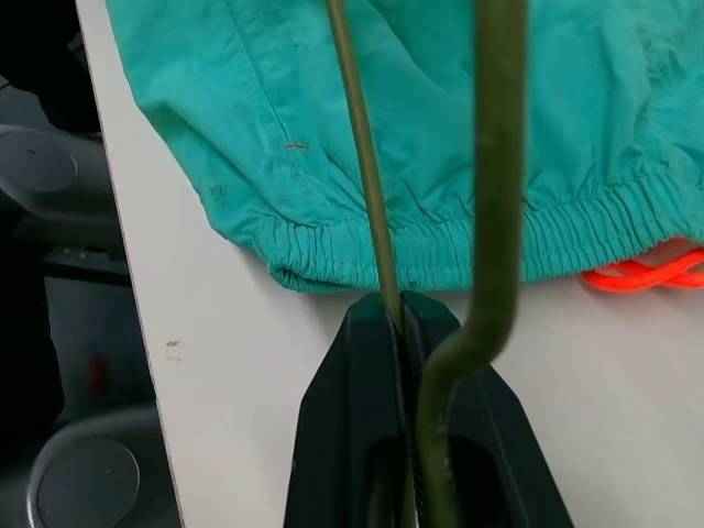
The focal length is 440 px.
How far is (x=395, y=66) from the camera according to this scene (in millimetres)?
143

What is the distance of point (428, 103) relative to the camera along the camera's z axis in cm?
14.1

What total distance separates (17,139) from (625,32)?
15.59 inches

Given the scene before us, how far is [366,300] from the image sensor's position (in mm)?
88

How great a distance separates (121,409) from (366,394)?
0.30 m

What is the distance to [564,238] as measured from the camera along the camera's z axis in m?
0.14

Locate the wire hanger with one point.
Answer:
[497, 165]

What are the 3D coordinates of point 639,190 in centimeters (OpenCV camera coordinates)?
(9.6, -2.4, 14.1)

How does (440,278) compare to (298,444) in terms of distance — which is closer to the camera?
(298,444)

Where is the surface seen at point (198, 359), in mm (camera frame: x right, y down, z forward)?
(-54, 35, 156)

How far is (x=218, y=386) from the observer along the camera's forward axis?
0.503ft

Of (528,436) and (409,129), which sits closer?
(528,436)

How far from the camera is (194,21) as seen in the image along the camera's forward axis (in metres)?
0.16

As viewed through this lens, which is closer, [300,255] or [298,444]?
[298,444]

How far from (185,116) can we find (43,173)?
0.833 ft

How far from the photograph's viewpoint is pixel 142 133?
18.4 centimetres

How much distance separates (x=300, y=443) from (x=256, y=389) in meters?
0.10

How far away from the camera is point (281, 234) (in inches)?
5.41
